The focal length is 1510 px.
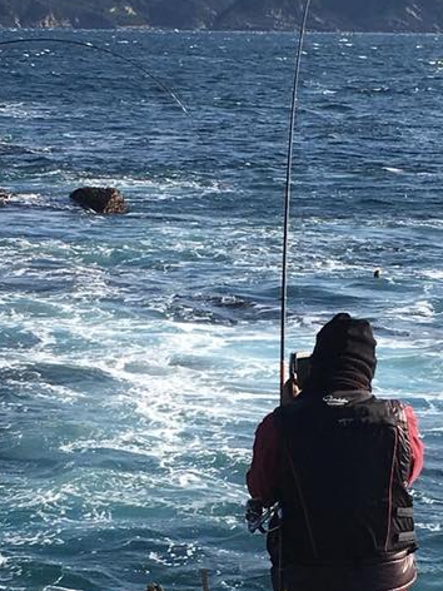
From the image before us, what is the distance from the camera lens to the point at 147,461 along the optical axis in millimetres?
14371

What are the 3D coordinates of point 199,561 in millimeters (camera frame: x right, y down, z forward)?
(-174, 2102, 11880)

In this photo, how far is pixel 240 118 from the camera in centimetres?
5935

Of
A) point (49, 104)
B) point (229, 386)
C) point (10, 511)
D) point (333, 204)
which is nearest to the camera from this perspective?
point (10, 511)

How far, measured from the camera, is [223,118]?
59237 millimetres

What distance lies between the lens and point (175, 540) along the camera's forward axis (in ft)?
40.3

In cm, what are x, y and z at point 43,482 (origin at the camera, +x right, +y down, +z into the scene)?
(-161, 168, 1359)

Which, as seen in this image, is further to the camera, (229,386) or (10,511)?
(229,386)

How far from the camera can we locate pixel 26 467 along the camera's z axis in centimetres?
1405

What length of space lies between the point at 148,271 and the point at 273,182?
45.5 ft

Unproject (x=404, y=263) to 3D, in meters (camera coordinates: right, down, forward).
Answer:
(3.26, -0.57, 27.01)

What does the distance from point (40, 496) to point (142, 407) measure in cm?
324

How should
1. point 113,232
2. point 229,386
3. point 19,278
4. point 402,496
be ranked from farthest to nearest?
point 113,232, point 19,278, point 229,386, point 402,496

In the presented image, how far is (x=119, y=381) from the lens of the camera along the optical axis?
17.5 m

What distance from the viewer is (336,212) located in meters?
34.1

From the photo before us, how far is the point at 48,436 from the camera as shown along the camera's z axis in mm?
15010

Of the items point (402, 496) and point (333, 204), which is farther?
point (333, 204)

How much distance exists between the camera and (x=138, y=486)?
13609 millimetres

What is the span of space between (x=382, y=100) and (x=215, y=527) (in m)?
61.3

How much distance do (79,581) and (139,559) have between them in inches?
25.5

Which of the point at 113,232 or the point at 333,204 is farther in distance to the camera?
the point at 333,204

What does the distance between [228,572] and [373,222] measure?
853 inches

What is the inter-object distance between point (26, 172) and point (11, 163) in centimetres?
190
